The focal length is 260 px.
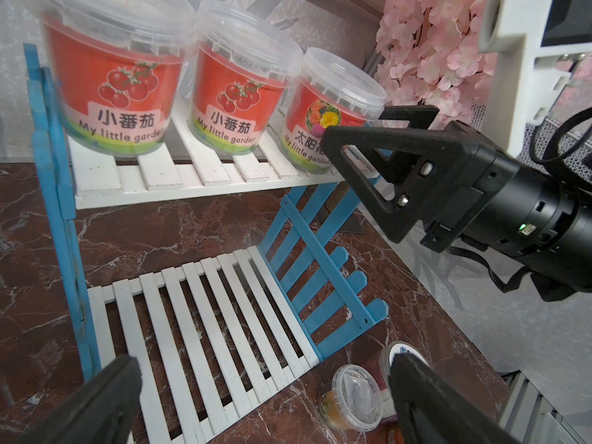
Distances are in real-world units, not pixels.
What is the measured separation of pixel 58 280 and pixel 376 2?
0.793 metres

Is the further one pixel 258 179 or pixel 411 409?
pixel 258 179

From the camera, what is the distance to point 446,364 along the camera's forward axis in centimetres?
55.9

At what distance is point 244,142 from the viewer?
0.578 ft

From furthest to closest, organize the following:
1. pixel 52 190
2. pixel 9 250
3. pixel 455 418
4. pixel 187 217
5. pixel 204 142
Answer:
pixel 187 217 → pixel 9 250 → pixel 204 142 → pixel 52 190 → pixel 455 418

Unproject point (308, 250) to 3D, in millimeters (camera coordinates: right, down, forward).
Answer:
(16, 40, 397)

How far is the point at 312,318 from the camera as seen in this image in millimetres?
411

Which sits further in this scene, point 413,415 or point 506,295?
point 506,295

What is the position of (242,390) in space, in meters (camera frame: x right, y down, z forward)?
(-0.069, 0.200, 0.326)

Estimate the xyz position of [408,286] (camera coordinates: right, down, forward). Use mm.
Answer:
(263, 144, 665)

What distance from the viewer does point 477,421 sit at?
68 millimetres

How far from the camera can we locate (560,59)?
16.5 cm

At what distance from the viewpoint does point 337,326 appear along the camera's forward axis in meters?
0.488

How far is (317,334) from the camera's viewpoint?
45.7cm

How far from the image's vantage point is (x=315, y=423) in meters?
0.363

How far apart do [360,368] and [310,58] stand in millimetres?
360

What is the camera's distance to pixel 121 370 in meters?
0.079

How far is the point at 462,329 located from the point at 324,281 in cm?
52.9

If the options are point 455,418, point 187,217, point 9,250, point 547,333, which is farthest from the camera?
point 547,333

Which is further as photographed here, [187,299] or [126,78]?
[187,299]

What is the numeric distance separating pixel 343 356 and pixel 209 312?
9.42 inches

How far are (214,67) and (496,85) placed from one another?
0.175 metres

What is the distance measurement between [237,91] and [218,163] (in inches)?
1.70
